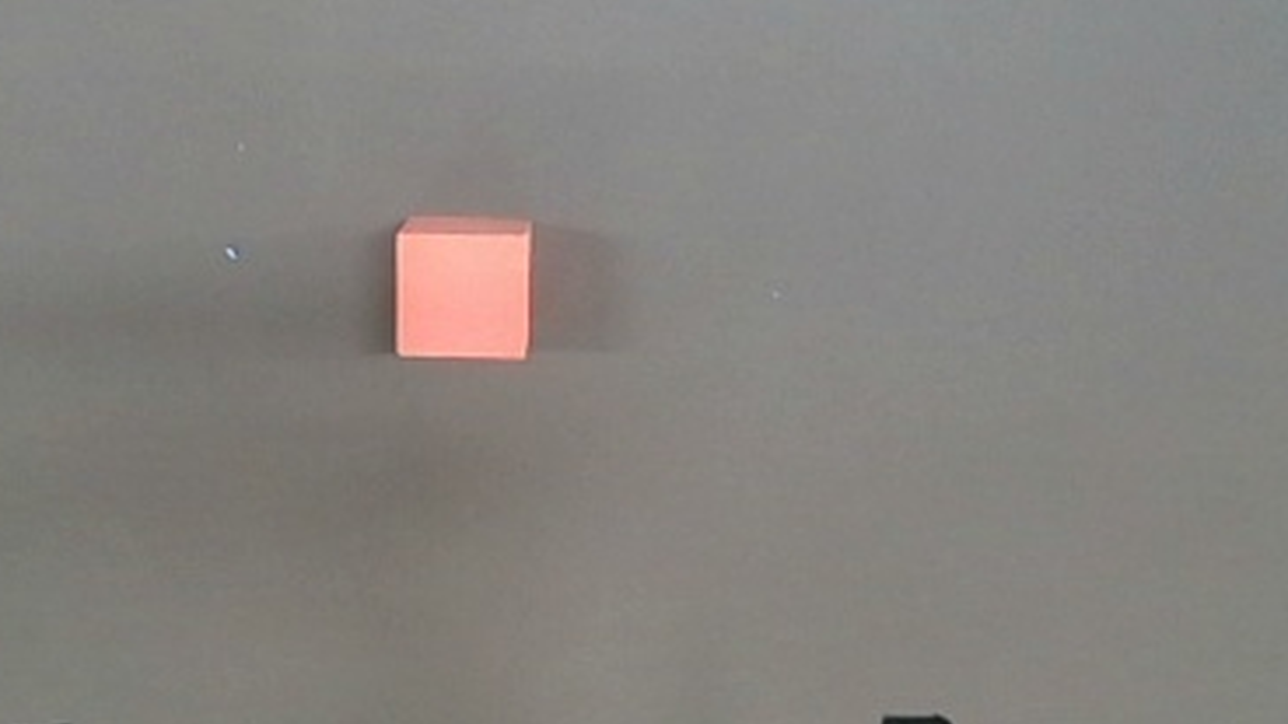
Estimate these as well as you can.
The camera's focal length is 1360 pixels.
Prompt: Find the distance between the orange cube at x=467, y=267 and the camera. Roughly is fine. Spell it out.
Response: twenty-five inches

